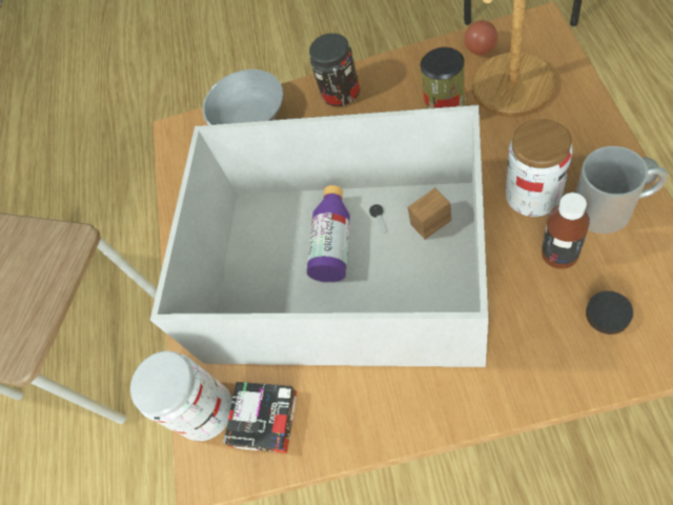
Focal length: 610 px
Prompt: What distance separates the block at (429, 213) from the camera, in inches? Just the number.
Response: 34.3

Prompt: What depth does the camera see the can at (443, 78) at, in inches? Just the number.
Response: 35.5

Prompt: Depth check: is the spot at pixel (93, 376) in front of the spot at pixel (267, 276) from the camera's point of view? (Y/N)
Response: N

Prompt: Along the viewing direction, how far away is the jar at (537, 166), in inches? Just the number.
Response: 31.2

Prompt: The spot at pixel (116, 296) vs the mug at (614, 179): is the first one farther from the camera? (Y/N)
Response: Y

